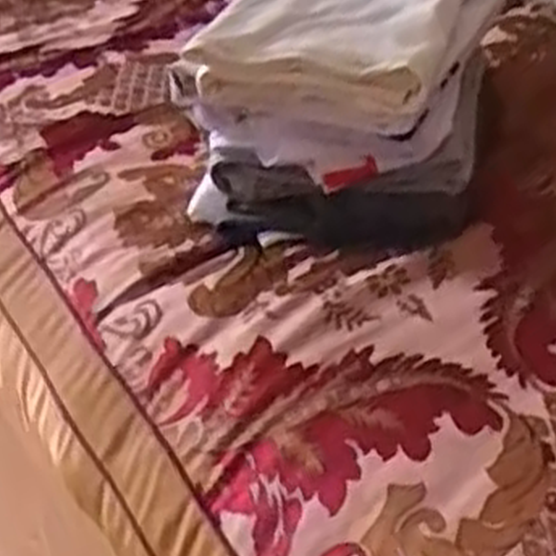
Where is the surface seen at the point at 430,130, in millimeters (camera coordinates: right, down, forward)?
(98, -95, 643)

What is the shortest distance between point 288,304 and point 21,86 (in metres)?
0.446

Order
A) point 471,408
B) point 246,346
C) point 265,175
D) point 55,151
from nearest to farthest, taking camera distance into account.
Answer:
point 471,408 → point 246,346 → point 265,175 → point 55,151

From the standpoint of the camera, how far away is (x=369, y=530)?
484mm

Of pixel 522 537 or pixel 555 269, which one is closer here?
pixel 522 537

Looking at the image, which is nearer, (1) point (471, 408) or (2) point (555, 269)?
(1) point (471, 408)

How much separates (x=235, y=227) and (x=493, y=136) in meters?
0.203

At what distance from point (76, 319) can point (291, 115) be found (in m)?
0.194

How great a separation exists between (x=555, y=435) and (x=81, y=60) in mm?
657

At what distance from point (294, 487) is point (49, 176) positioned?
39.2 centimetres

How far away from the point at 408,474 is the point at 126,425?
186 mm

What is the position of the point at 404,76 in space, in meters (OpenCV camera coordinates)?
(0.072, -0.115, 0.573)

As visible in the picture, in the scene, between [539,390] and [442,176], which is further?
[442,176]

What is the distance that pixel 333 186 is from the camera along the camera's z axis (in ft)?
2.159

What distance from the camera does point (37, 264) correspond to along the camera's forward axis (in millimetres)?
735

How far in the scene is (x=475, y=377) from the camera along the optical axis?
0.536m

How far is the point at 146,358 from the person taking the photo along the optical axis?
0.627 metres

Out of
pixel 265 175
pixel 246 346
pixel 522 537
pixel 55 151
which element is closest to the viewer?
pixel 522 537

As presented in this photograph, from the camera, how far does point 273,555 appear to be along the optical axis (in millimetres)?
502

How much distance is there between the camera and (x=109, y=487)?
1.960 feet

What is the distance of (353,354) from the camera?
0.572m

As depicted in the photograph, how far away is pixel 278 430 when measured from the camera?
21.44 inches

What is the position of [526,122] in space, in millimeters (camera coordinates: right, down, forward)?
(187, -118, 752)
